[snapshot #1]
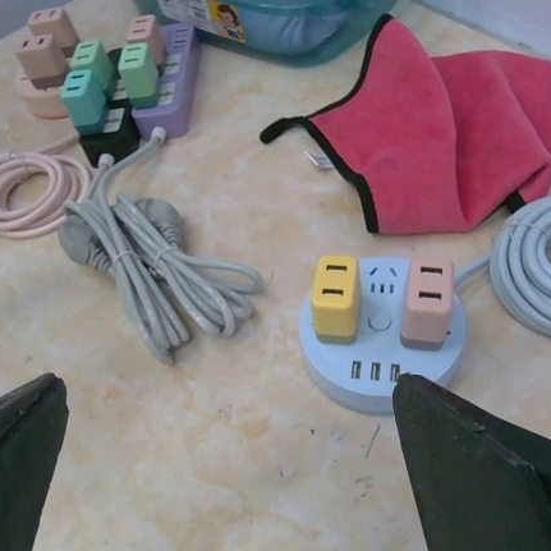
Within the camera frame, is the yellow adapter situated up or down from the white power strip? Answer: Up
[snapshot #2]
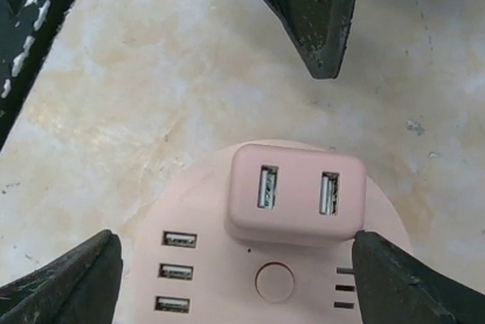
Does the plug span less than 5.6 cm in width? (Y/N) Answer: Y
